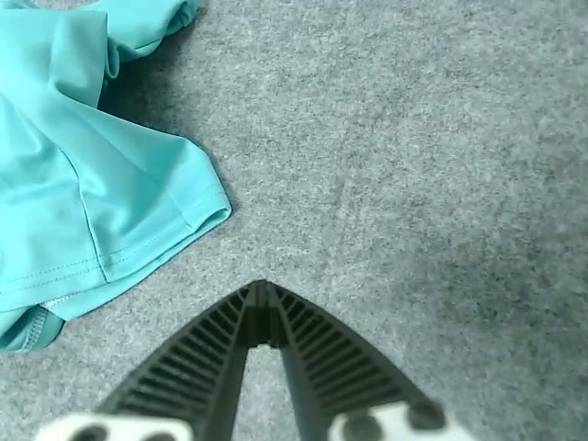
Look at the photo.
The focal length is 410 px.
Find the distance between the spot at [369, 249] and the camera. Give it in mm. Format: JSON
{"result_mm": 224}
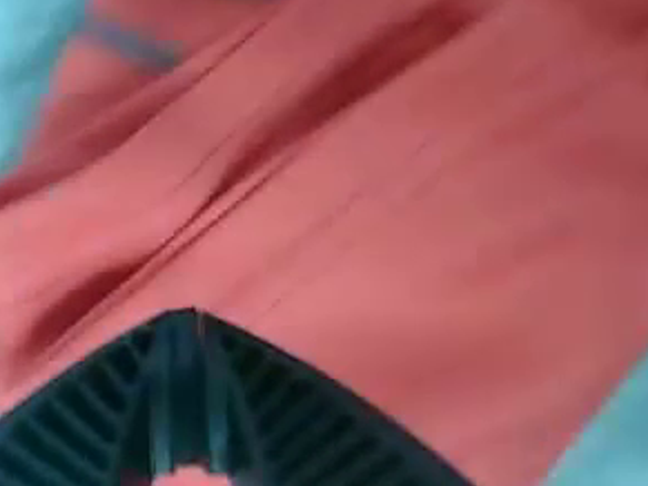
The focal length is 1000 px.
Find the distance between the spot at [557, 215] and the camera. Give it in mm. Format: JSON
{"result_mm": 173}
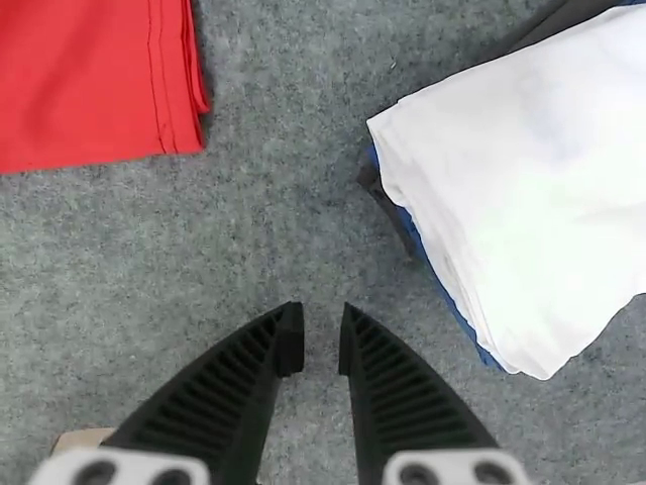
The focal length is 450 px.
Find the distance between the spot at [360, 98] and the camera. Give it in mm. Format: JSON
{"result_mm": 247}
